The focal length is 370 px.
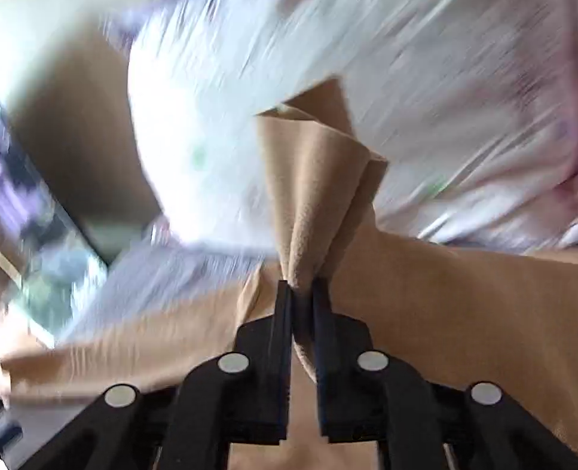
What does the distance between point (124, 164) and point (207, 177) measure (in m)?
0.48

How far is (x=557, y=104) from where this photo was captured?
20.5 cm

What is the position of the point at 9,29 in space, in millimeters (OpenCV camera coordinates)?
(-718, -491, 614)

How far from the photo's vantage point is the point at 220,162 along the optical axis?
13.38 inches

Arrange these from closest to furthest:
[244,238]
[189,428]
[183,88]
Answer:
[189,428] < [183,88] < [244,238]

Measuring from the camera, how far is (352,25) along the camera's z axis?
0.730ft

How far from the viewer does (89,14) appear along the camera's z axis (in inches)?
19.63

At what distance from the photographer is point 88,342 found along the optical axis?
1.324 feet

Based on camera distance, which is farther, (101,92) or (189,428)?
(101,92)

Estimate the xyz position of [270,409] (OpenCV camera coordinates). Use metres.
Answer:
(-0.004, 0.037, 0.071)

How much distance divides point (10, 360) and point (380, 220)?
553mm

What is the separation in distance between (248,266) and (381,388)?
0.34 meters

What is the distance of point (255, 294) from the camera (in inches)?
14.08

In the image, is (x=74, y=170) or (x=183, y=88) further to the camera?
(x=74, y=170)

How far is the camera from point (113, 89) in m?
0.60

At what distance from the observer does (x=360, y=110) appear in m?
0.25

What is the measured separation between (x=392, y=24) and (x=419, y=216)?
0.502 ft

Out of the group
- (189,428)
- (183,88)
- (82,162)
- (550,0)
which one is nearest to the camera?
(189,428)

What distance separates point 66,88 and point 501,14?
32.15 inches

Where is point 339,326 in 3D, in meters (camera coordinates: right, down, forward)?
(0.013, 0.025, 0.096)

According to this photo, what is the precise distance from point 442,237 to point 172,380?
27.8 centimetres

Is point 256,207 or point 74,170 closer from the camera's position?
point 256,207

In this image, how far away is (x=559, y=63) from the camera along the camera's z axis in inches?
7.43
